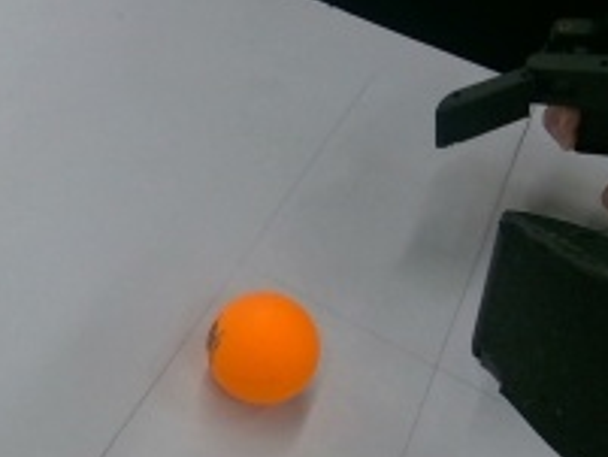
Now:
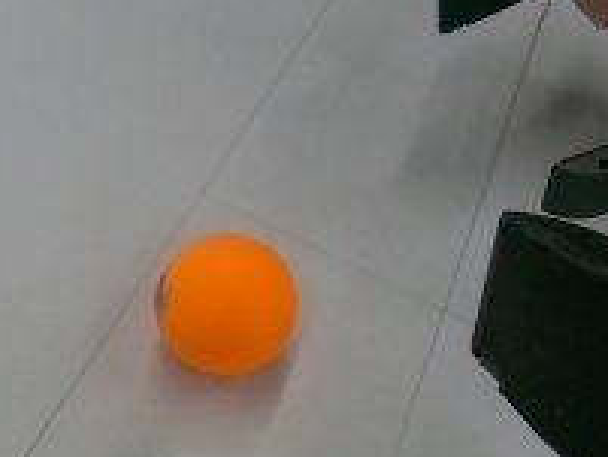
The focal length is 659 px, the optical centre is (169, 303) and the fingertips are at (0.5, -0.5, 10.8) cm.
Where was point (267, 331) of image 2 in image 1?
[295, 369]
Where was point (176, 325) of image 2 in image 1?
[223, 360]
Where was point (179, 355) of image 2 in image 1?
[223, 385]
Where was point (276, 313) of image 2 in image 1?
[302, 355]
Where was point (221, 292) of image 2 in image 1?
[262, 335]
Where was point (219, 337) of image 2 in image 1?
[258, 370]
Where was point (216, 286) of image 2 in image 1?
[256, 330]
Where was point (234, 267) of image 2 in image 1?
[270, 317]
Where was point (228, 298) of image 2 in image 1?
[267, 340]
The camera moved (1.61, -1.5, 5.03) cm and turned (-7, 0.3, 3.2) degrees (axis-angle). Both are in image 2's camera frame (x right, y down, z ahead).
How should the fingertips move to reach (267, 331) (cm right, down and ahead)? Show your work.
Match in image 1: (295, 369)
Lens distortion: small
With the camera's turn undone = (295, 369) rotated by (7, -0.3, -3.2) degrees = (292, 281)
Parallax in y = 281 - 331 = -50 px
Pixels from centre = 281 - 303 = -22 px
Depth = (focal length · move down - pixels from centre · move ahead) / parallax = (659 · (-1.5) - (-22) · 5.03) / (-50) = (-988.5 - (-110.66)) / (-50) = -877.84 / (-50) = 17.6 cm
Right of the camera = (x - centre x) · depth / focal length = (267 - 169) · 17.6 / 659 = 2.6 cm
Down from the camera = (y - centre y) · depth / focal length = (331 - 303) · 17.6 / 659 = 0.7 cm
From the fingertips = (right, down, depth) - fingertips = (2.6, 0.7, 17.6) - (0.5, -0.5, 10.8) = (2.1, 1.2, 6.8) cm
Between the fingers? no
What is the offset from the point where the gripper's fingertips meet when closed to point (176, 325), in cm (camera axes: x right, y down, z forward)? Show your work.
Match in image 1: (223, 360)
Lens distortion: small
With the camera's turn undone = (223, 360) rotated by (7, -0.3, -3.2) degrees = (220, 276)
Parallax in y = 276 - 325 = -49 px
Pixels from centre = 276 - 303 = -27 px
Depth = (focal length · move down - pixels from centre · move ahead) / parallax = (659 · (-1.5) - (-27) · 5.03) / (-49) = (-988.5 - (-135.81)) / (-49) = -852.69 / (-49) = 17.4 cm
Right of the camera = (x - centre x) · depth / focal length = (176 - 169) · 17.4 / 659 = 0.2 cm
Down from the camera = (y - centre y) · depth / focal length = (325 - 303) · 17.4 / 659 = 0.6 cm
From the fingertips = (right, down, depth) - fingertips = (0.2, 0.6, 17.4) - (0.5, -0.5, 10.8) = (-0.3, 1.1, 6.6) cm
Between the fingers? no
